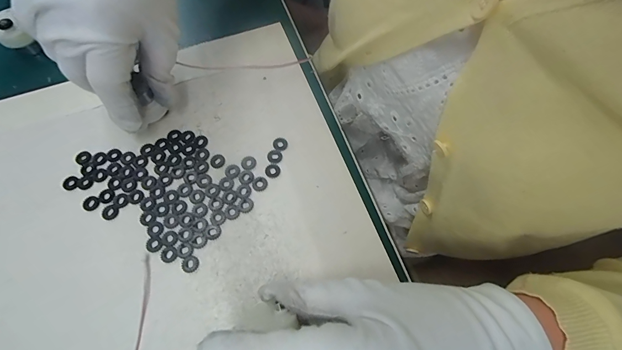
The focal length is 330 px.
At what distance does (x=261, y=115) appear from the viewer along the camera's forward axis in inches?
10.16

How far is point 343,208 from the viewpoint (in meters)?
0.229

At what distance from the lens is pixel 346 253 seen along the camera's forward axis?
0.703 feet

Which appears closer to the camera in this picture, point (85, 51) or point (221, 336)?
point (221, 336)

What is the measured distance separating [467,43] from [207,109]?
0.609 ft

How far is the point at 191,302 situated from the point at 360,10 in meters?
0.213

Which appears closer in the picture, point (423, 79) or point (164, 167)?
point (423, 79)

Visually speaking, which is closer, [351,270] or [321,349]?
[321,349]

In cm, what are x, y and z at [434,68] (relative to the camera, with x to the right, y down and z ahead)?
(7.1, -6.1, 18.9)

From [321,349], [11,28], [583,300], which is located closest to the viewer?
[321,349]

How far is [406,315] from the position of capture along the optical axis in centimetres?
15.7

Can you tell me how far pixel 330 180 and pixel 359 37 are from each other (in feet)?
0.323

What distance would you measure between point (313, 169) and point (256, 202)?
0.154 feet

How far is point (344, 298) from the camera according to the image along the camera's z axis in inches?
6.94

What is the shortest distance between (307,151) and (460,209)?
0.374 ft

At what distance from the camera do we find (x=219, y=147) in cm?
24.7

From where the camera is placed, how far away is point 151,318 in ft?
0.659

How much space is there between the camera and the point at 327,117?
0.256 m

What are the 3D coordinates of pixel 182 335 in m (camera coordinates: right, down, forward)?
(-0.077, 0.096, 0.197)

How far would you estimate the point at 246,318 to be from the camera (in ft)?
0.658

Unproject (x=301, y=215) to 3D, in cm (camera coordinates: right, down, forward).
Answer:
(-0.6, 2.8, 22.6)

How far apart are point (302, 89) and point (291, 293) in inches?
6.24

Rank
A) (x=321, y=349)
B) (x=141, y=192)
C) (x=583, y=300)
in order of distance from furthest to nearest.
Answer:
(x=141, y=192) → (x=583, y=300) → (x=321, y=349)
